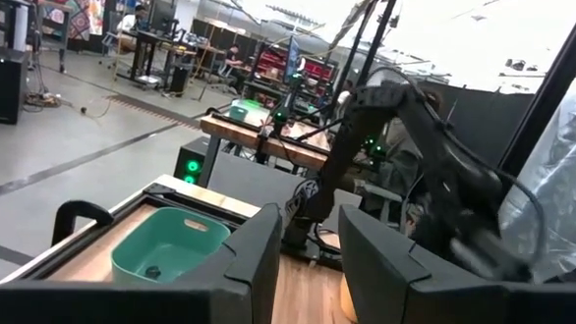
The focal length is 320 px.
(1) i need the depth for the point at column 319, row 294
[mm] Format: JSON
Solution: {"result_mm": 649}
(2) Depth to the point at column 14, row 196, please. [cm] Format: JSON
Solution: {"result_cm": 197.2}
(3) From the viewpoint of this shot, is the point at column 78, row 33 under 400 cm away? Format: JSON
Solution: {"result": false}
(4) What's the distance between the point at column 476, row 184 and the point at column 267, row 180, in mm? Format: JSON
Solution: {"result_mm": 1376}
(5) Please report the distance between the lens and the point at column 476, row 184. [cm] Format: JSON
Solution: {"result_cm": 38.4}
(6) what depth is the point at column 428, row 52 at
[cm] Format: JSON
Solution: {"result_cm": 500.7}
